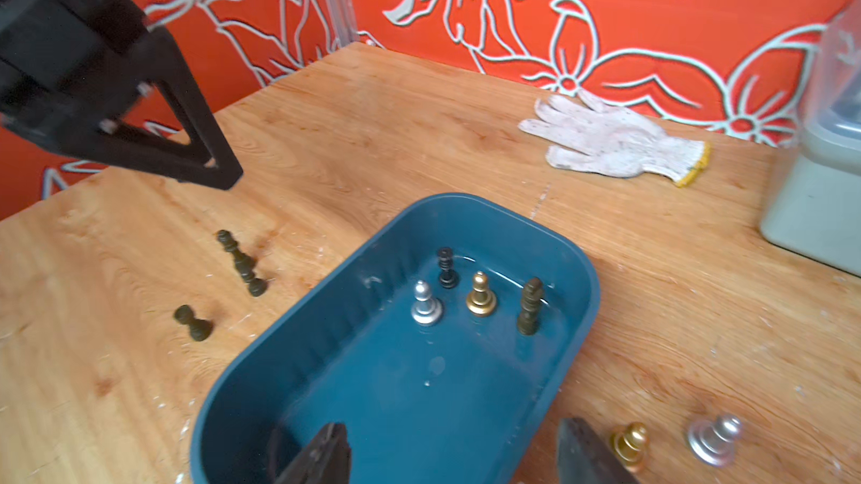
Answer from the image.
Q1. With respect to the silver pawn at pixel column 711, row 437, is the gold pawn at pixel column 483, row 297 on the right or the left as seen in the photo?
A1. left

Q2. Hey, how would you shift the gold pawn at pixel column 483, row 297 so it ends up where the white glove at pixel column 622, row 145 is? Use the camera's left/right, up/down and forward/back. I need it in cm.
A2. right by 17.7, up by 14.8 and forward by 13.1

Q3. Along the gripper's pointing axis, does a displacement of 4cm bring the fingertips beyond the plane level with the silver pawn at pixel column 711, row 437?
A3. nope

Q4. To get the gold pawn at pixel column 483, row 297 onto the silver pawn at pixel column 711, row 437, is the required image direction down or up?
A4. down

